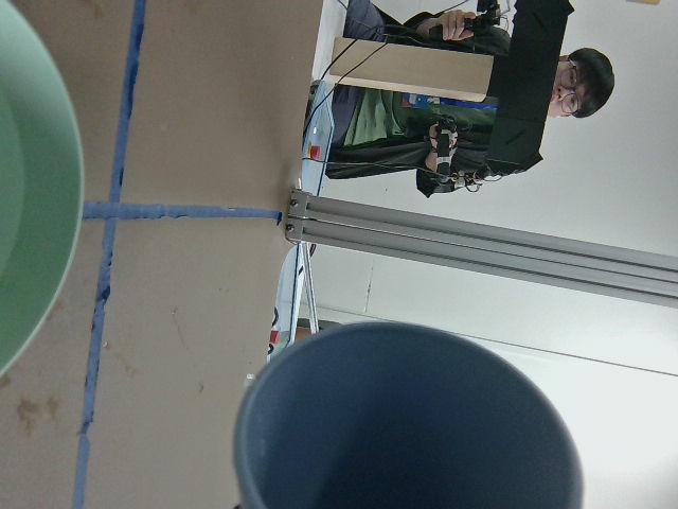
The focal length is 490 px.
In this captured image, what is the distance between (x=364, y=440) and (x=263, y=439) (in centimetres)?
3.9

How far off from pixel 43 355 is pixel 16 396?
21mm

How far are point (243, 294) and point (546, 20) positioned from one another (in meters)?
1.068

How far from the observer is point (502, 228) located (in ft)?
1.968

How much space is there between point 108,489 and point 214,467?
23.0 centimetres

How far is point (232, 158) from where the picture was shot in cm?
42.9

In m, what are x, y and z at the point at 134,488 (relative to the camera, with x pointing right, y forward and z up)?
(-0.149, 0.354, -0.170)

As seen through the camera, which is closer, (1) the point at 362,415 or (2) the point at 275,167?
(1) the point at 362,415

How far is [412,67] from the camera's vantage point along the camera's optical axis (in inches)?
48.17

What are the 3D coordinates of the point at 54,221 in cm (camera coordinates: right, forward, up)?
(-10.2, 17.4, 1.1)

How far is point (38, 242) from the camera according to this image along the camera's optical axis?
0.172 metres

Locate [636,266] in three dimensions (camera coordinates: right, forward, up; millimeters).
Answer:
(349, 578, -16)

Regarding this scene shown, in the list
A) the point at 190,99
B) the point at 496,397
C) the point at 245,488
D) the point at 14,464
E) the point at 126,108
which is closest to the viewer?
the point at 245,488

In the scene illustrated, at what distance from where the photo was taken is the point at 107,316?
0.928 ft

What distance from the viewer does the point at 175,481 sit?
431 millimetres

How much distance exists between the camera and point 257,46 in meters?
0.441

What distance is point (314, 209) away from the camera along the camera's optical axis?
0.632 meters

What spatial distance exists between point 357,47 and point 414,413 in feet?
3.998

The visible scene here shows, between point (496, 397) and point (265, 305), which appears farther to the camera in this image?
point (265, 305)

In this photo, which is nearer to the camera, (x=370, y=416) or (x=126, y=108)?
(x=370, y=416)

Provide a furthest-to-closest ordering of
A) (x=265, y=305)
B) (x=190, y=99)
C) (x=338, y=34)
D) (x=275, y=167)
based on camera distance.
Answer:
(x=338, y=34) > (x=265, y=305) > (x=275, y=167) > (x=190, y=99)

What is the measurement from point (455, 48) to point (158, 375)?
1.205m

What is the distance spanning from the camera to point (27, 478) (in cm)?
23.8
